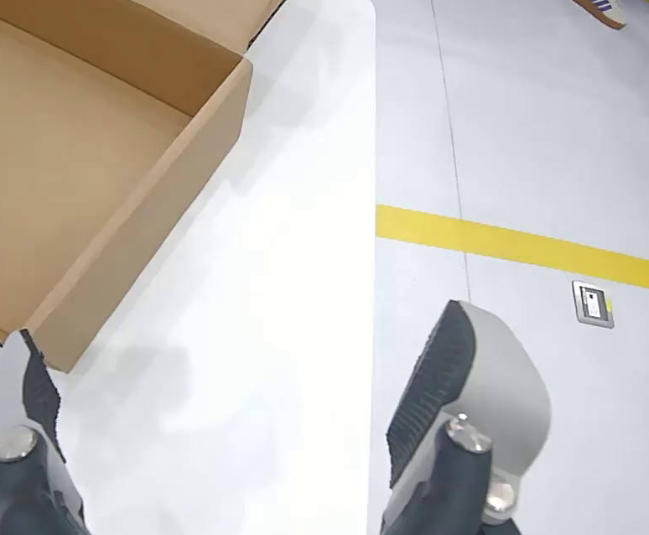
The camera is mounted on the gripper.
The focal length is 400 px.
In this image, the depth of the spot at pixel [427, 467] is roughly 3.0 in.
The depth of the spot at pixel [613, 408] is 41.8 in.
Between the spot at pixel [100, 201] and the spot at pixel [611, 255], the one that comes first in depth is the spot at pixel [100, 201].
